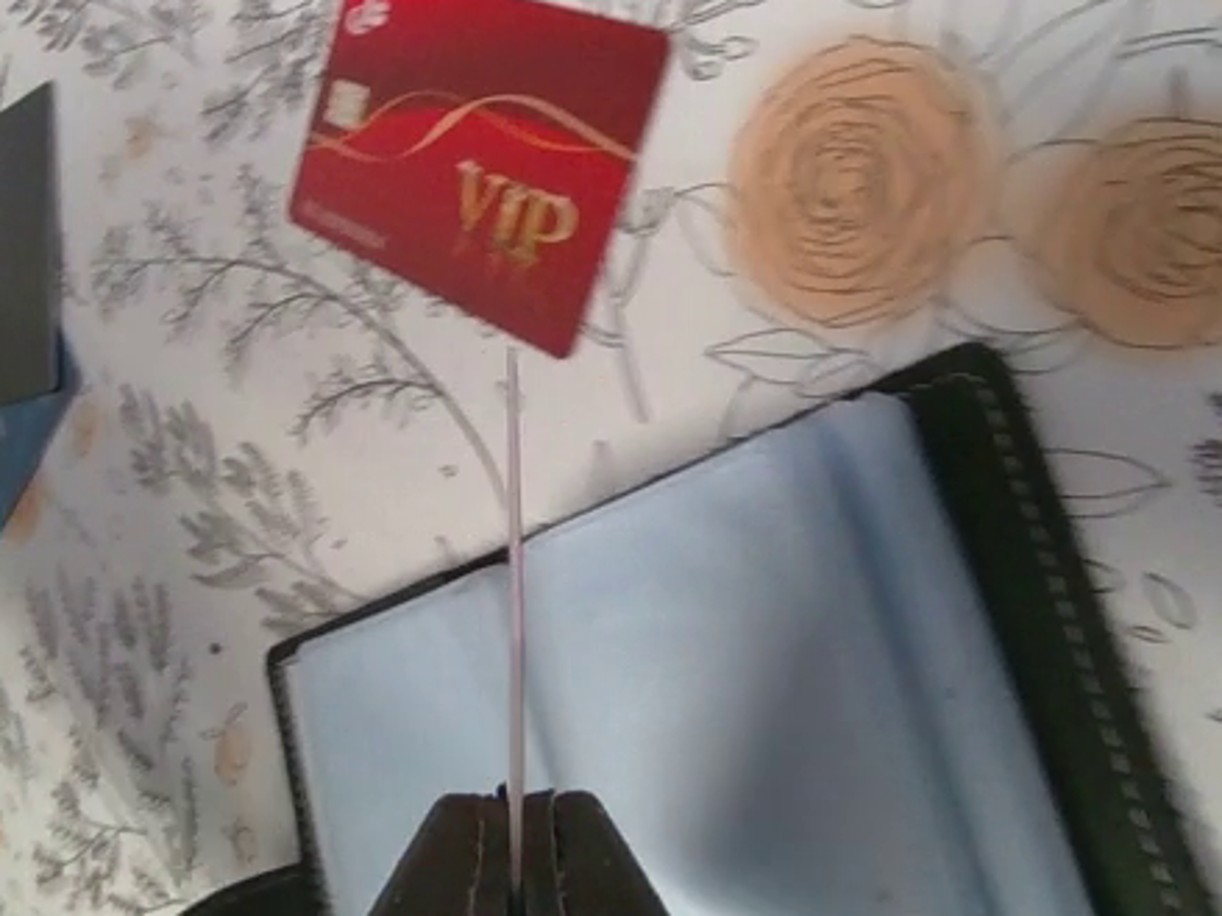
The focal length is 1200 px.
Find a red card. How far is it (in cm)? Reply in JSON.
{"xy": [491, 87], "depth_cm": 20.9}
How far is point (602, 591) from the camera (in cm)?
17.9
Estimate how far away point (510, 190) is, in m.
0.205
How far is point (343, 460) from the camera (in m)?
0.235
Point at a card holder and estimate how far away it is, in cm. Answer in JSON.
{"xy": [1081, 767], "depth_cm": 13.7}
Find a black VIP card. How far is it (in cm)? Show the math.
Pixel: (15, 204)
Opposite edges: (10, 403), (17, 102)
Apparent span = sqrt((17 - 10)^2 + (403 - 102)^2) = 301 px
Real span ≈ 8.6 cm
Distance from the camera = focal length * real span / apparent span = 1200 * 8.6 / 301 = 34.3 cm
